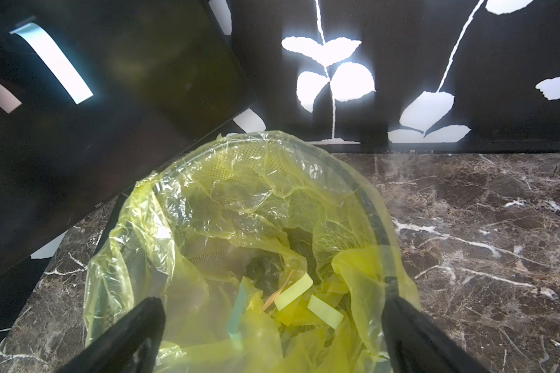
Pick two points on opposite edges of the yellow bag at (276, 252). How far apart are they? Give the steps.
True size ≈ 24.4 cm
Endpoints: (97, 253), (399, 252)
Size in the image = √((399 − 97)² + (253 − 252)²) = 302 px
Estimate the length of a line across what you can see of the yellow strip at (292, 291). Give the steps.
True size ≈ 6.5 cm
Endpoints: (276, 306), (310, 277)
Size in the image = √((310 − 276)² + (306 − 277)²) = 45 px
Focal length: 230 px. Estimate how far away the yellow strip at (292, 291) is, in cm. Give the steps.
Distance = focal length × true size ÷ size in the image = 230 × 6.5 ÷ 45 = 33.2 cm
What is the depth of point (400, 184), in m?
0.434
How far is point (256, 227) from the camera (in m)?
0.322
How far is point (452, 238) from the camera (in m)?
0.370
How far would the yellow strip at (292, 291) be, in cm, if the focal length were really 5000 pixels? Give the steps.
Distance = focal length × true size ÷ size in the image = 5000 × 6.5 ÷ 45 = 722.2 cm
